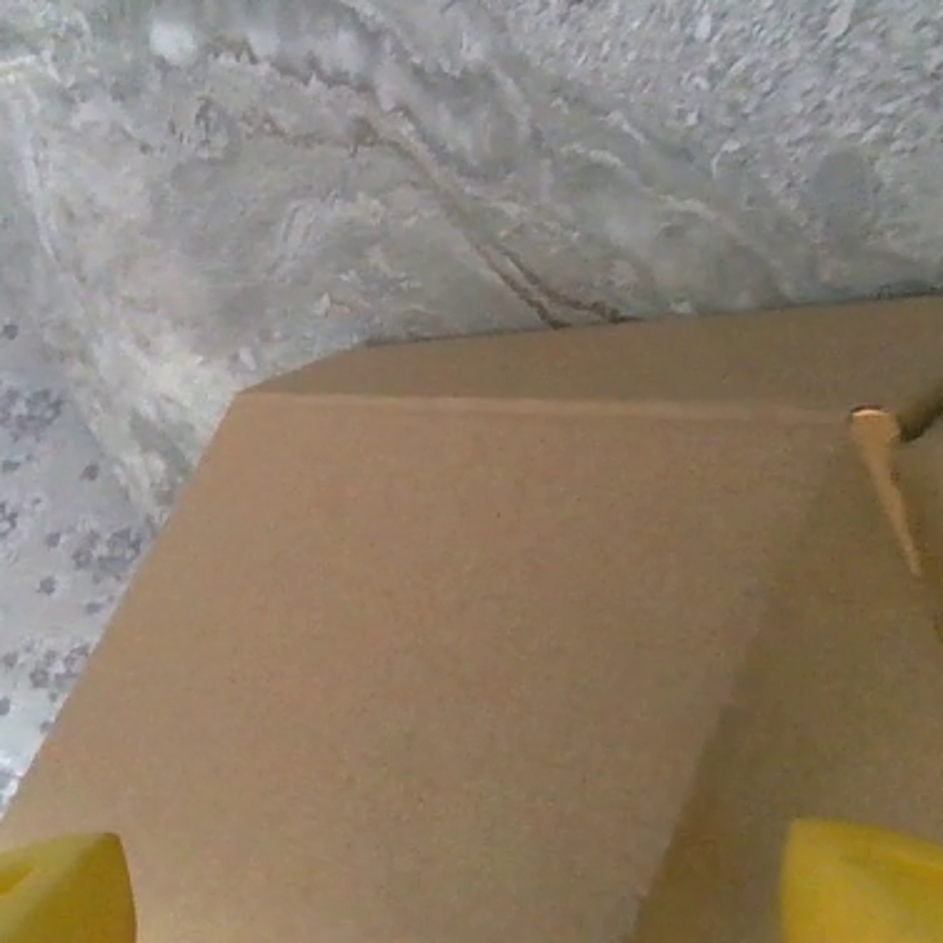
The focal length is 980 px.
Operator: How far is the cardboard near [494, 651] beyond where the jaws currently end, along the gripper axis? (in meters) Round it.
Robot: 0.04 meters.
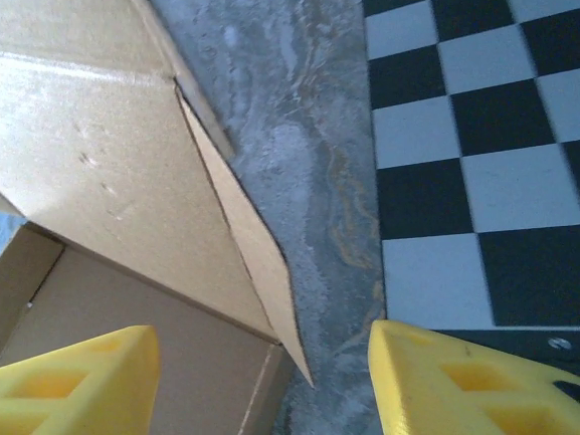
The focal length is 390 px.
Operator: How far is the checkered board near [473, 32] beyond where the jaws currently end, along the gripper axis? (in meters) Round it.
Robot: 0.17 meters.
